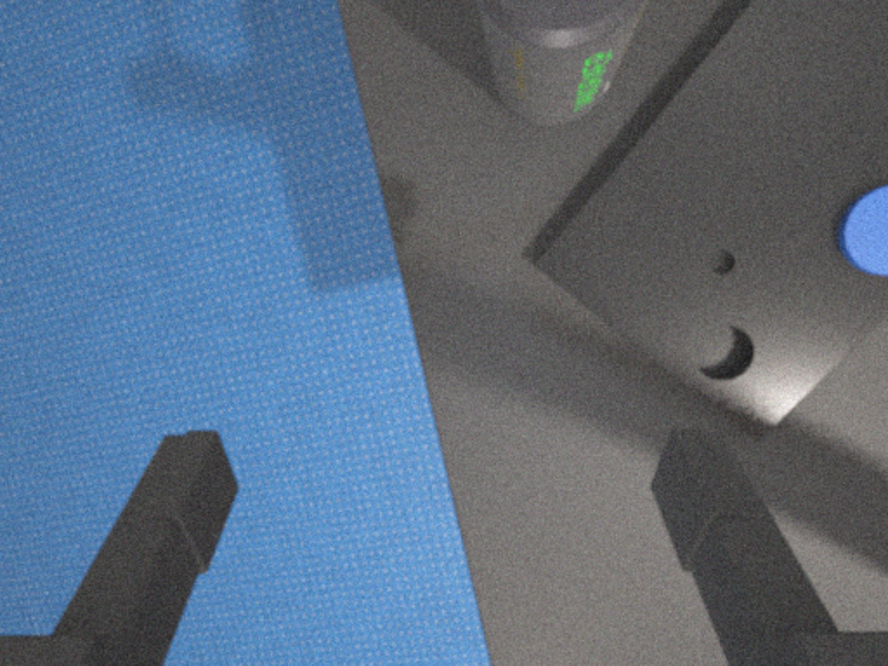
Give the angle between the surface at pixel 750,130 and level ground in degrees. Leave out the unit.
0
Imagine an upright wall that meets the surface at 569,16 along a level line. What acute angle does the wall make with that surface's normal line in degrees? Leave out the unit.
0
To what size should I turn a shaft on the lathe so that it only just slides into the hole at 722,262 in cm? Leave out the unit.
1.3
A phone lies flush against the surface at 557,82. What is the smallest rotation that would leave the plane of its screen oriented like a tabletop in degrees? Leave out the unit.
90
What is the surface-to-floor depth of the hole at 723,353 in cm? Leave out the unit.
1.3
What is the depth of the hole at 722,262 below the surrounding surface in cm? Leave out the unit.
0.7
